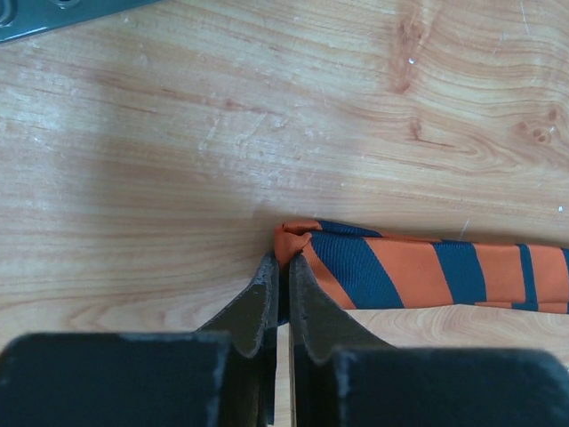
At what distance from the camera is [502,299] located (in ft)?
0.678

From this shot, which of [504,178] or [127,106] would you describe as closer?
[127,106]

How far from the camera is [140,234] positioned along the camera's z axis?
130mm

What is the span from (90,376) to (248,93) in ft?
0.352

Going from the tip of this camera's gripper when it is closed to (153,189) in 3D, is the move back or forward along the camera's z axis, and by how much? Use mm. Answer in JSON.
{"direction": "back", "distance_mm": 23}

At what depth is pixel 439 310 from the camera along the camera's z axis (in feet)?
0.669

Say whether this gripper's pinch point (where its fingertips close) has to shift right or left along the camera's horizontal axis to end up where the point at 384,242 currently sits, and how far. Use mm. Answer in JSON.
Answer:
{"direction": "right", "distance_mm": 43}

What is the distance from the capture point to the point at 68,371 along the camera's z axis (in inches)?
1.28

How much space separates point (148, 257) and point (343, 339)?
0.085 m

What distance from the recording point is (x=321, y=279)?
161mm

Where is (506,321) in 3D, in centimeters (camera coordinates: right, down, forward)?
(13.6, 6.6, 23.2)

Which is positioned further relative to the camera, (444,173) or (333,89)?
(444,173)

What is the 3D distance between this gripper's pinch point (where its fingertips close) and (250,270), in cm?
1.4

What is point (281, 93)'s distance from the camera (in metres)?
0.129

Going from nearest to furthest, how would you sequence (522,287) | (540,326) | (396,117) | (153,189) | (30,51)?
(30,51) → (153,189) → (396,117) → (522,287) → (540,326)

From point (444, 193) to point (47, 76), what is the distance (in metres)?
0.155

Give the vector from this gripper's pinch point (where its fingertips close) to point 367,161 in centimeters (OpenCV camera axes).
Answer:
(3.3, -3.9, 0.2)

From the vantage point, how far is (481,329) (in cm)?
22.5

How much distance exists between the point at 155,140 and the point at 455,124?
0.120 metres

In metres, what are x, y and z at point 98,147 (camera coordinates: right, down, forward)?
(-0.056, -0.020, 0.116)

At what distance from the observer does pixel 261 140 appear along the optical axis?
0.133m

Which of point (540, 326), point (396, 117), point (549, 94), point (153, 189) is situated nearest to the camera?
point (153, 189)

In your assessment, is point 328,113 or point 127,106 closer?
point 127,106

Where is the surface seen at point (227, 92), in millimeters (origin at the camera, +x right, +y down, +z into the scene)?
(-18, -38, 123)

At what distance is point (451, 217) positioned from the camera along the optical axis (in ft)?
0.591

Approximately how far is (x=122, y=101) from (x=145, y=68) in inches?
0.47

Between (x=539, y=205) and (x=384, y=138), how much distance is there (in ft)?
0.363
